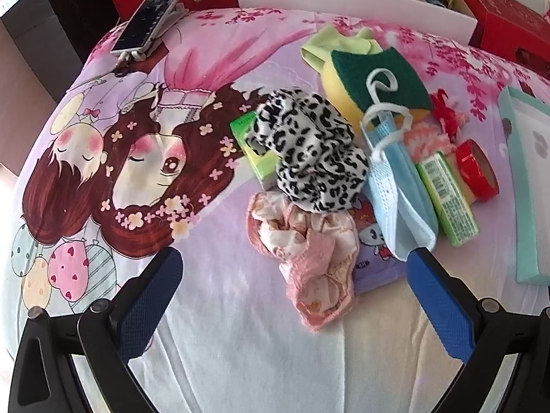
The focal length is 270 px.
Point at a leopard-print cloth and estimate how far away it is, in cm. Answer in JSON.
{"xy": [321, 169], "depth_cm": 15.1}
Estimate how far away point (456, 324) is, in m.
0.061
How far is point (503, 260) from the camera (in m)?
0.166
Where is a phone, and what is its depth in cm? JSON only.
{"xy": [148, 19], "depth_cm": 30.7}
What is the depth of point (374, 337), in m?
0.150
